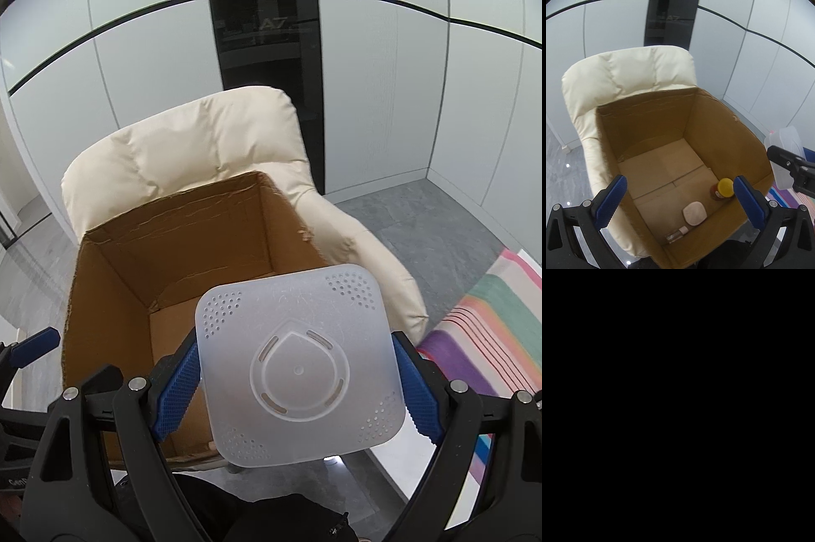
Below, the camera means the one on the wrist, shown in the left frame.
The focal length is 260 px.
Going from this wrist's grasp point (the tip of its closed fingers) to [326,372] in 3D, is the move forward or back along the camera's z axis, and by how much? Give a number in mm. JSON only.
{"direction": "back", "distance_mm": 35}

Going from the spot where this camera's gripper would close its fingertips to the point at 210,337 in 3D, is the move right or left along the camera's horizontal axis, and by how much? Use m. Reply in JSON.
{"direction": "left", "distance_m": 0.039}

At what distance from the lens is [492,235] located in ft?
3.177

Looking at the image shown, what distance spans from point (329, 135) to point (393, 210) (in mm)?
512

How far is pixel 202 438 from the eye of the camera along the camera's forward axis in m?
0.311

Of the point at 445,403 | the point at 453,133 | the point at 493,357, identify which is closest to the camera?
the point at 445,403

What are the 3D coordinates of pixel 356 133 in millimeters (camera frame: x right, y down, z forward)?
(372, -612, 979)

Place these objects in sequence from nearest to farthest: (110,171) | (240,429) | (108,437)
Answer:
(240,429)
(108,437)
(110,171)

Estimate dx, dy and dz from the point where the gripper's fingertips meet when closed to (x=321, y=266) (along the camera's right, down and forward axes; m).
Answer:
(0.033, -0.037, 0.100)

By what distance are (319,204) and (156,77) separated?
682 millimetres

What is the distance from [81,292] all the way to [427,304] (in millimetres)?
1011

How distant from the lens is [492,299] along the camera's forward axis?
12.89 inches

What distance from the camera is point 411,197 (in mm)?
1225

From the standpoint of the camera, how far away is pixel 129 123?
25.86 inches

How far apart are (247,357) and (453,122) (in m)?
1.510

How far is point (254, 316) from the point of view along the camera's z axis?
4.04 inches

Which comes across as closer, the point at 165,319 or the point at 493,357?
the point at 493,357

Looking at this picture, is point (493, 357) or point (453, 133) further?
point (453, 133)

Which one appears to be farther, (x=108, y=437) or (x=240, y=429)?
(x=108, y=437)

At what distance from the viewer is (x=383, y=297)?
0.330 m

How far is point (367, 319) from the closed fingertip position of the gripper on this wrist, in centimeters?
4.2

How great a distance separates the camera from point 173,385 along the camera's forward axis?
3.09 inches

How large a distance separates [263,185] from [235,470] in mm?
729

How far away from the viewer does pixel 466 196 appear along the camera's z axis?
3.505ft

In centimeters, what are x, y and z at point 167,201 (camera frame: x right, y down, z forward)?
(-14.1, -9.2, 32.0)

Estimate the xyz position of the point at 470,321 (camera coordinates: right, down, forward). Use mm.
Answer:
(318, 86, 317)

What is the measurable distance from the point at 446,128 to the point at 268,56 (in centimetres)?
103.6
